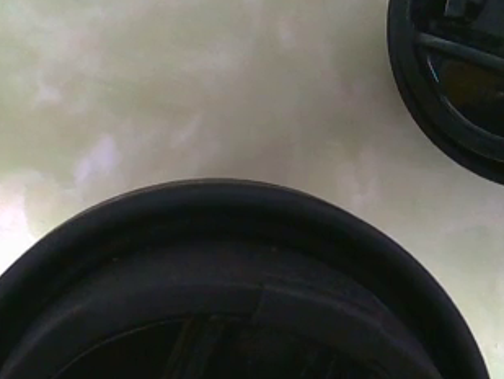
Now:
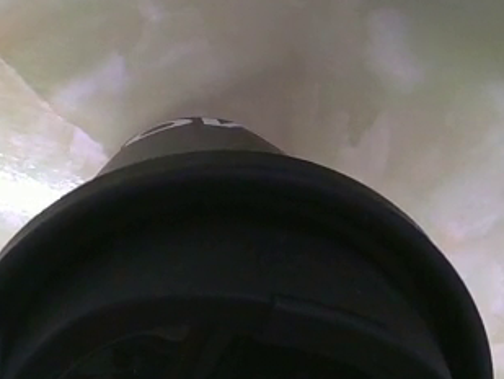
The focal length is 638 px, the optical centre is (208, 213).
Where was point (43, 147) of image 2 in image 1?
out of view
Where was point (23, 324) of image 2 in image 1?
on the gripper
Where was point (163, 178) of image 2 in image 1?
moved
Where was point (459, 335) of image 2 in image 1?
on the gripper
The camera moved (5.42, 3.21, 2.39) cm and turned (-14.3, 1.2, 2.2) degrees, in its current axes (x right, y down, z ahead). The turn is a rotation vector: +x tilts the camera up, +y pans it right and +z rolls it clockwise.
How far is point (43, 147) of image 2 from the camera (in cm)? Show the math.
In image 1: out of view, so can't triangulate
Depth by eye ≈ 19.7 cm
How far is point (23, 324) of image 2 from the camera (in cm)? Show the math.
In image 1: it moves with the camera, so can't triangulate
Depth by eye ≈ 8.9 cm
